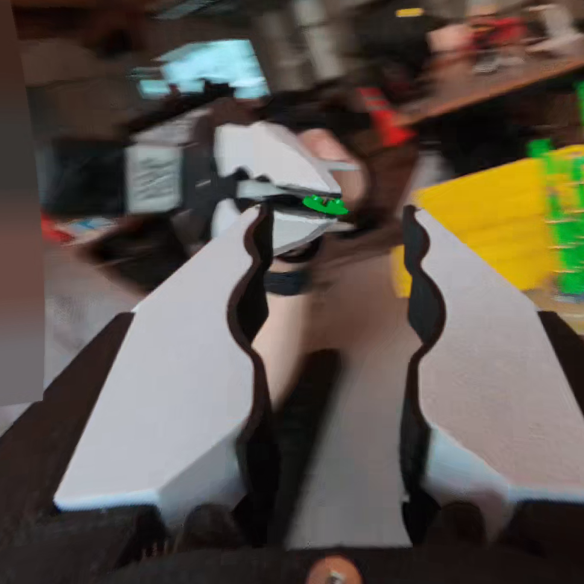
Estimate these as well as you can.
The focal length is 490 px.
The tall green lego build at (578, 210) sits 0.390 m from the camera.
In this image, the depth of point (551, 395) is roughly 0.074 m.
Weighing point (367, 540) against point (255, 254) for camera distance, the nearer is point (255, 254).
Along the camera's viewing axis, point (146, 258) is 2.703 m out.
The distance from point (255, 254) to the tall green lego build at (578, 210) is 0.385 m.
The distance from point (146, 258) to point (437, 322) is 2.736 m.
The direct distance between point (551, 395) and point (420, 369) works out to 0.020 m.
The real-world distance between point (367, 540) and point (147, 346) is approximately 0.351 m.
